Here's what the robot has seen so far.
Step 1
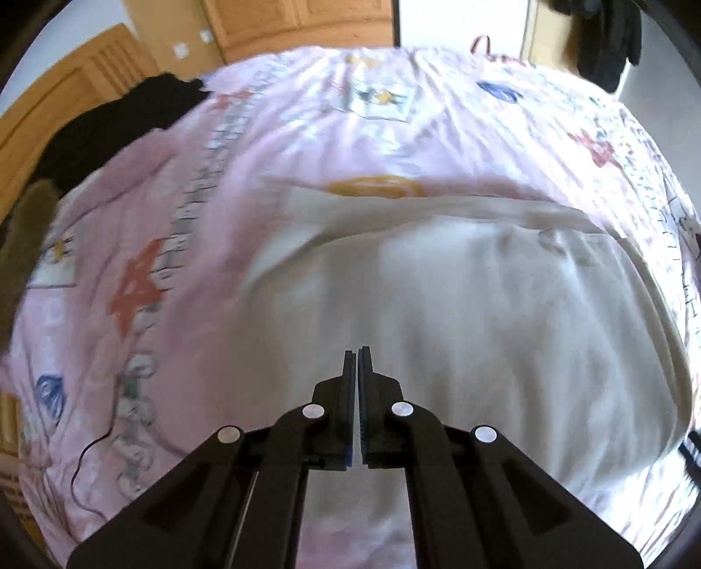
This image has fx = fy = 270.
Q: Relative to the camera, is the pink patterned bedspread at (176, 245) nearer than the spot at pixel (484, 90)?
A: Yes.
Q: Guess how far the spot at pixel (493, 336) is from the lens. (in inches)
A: 9.0
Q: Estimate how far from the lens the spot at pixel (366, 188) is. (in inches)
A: 12.9
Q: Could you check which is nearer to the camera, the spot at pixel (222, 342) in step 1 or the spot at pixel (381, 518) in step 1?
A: spot at pixel (381, 518) in step 1
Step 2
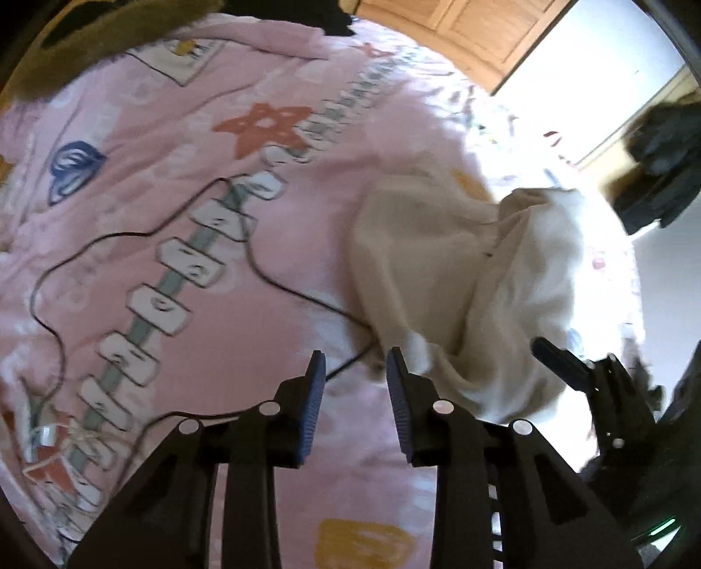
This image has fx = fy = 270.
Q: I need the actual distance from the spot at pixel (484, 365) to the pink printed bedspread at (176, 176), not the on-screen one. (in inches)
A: 15.5
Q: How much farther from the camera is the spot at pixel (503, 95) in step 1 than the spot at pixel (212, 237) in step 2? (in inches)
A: 8.5
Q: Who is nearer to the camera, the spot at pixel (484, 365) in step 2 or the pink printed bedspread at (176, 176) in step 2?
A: spot at pixel (484, 365) in step 2
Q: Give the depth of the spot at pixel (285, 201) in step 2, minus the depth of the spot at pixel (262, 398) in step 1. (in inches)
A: 2.4
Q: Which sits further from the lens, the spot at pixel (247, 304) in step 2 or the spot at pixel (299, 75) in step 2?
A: spot at pixel (299, 75) in step 2
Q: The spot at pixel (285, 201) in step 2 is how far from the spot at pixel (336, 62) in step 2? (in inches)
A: 18.8
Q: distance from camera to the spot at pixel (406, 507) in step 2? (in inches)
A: 8.3
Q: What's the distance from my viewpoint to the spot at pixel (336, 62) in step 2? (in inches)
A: 18.5
